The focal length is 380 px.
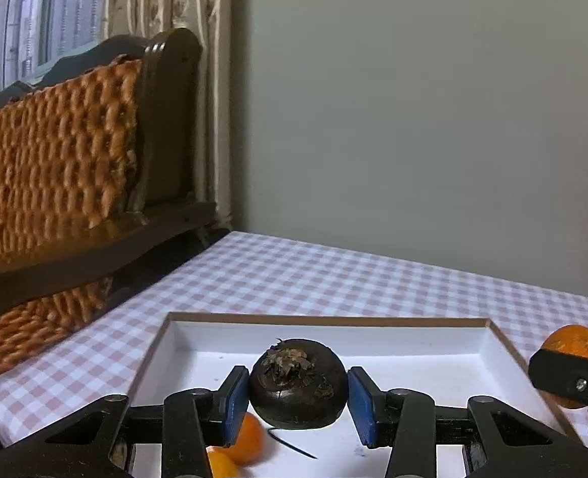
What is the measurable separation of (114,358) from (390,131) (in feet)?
1.76

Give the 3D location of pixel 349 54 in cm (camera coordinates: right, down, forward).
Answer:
(9.6, -32.6, 60.3)

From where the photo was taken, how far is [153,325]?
1.337 feet

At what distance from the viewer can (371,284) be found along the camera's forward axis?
53.0 centimetres

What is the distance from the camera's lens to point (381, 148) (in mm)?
628

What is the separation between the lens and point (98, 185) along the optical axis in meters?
0.61

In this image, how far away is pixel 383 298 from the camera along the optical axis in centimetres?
49.0

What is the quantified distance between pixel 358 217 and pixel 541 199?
0.33 meters

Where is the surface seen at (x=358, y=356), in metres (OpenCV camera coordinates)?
(0.064, 0.116, 0.359)

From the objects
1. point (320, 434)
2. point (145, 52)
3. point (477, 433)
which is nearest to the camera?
point (477, 433)

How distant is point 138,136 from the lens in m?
0.60

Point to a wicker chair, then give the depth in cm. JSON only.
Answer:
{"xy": [45, 177], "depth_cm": 68.1}

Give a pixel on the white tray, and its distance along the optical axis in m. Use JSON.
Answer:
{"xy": [496, 345], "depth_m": 0.330}

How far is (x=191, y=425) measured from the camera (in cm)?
7.9

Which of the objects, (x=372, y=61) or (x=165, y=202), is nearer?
(x=372, y=61)

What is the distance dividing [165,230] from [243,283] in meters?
0.17

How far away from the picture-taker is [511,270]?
0.58m

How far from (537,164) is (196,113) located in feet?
2.02

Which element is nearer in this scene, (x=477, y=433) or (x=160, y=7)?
(x=477, y=433)
